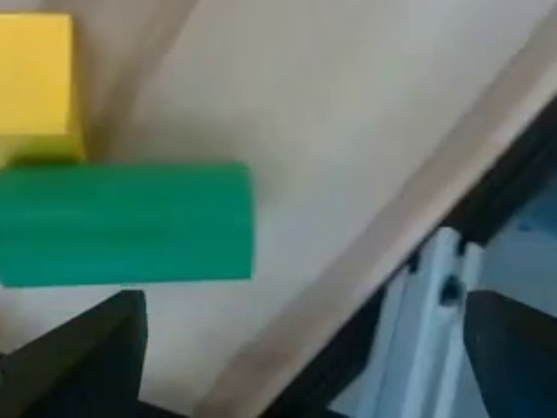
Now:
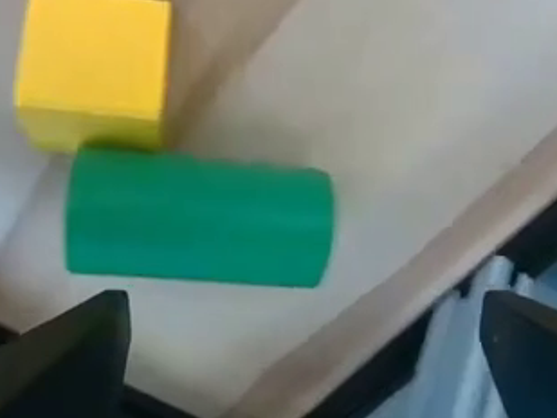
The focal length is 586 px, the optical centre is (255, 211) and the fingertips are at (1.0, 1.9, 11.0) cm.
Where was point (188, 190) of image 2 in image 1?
[105, 198]
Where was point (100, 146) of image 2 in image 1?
[21, 163]
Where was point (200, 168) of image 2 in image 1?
[119, 175]
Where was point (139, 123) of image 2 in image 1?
[52, 138]
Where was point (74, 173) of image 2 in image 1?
out of view
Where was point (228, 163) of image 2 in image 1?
[147, 167]
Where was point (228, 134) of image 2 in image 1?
[152, 134]
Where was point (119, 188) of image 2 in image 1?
[39, 203]
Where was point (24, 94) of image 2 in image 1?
out of view
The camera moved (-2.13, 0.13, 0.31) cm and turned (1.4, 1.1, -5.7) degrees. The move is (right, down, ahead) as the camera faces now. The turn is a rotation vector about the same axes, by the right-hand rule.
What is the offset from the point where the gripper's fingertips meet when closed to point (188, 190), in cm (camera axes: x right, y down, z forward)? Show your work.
Same point in image 1: (105, 198)
Lens distortion: small
Without the rotation = (105, 198) rotated by (-1.4, -1.1, 5.7) degrees = (94, 197)
Shift in x = 94 - 188 = -94 px
Pixels from centre = 94 - 255 = -161 px
Depth = (focal length · move right - pixels from centre · move ahead) / shift = (586 · (-2.13) - (-161) · 0.31) / (-94) = (-1248.18 - (-49.91)) / (-94) = -1198.27 / (-94) = 12.7 cm
Right of the camera = (x - centre x) · depth / focal length = (188 - 255) · 12.7 / 586 = -1.5 cm
Down from the camera = (y - centre y) · depth / focal length = (190 - 211) · 12.7 / 586 = -0.5 cm
Offset = (right, down, depth) - fingertips = (-1.5, -0.5, 12.7) - (1.0, 1.9, 11.0) = (-2.5, -2.4, 1.7) cm
Between the fingers? no
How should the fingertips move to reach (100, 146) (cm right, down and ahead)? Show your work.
Same point in image 1: (21, 163)
Lens distortion: small
Without the rotation = (21, 163) rotated by (-1.4, -1.1, 5.7) degrees = (14, 153)
Shift in x = 14 - 100 = -86 px
Pixels from centre = 14 - 255 = -241 px
Depth = (focal length · move right - pixels from centre · move ahead) / shift = (586 · (-2.13) - (-241) · 0.31) / (-86) = (-1248.18 - (-74.71)) / (-86) = -1173.47 / (-86) = 13.6 cm
Right of the camera = (x - centre x) · depth / focal length = (100 - 255) · 13.6 / 586 = -3.6 cm
Down from the camera = (y - centre y) · depth / focal length = (146 - 211) · 13.6 / 586 = -1.5 cm
Offset = (right, down, depth) - fingertips = (-3.6, -1.5, 13.6) - (1.0, 1.9, 11.0) = (-4.6, -3.4, 2.6) cm
Between the fingers? no
